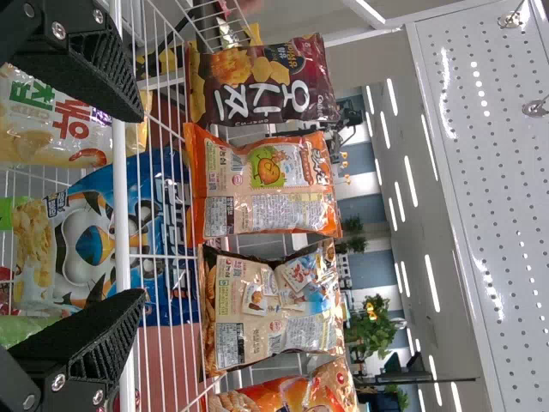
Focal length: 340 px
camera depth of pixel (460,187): 0.473 meters
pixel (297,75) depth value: 0.517 meters
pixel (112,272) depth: 0.478 meters
